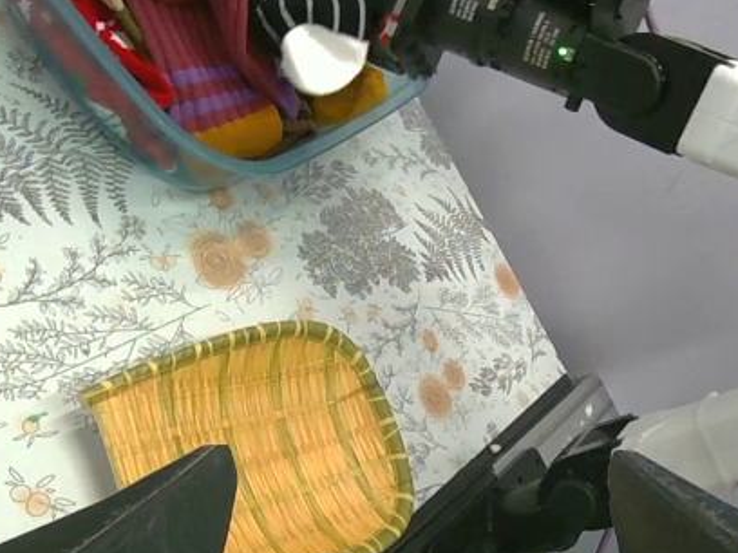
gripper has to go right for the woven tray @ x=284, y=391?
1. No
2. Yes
1
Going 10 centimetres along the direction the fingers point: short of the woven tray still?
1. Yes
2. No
1
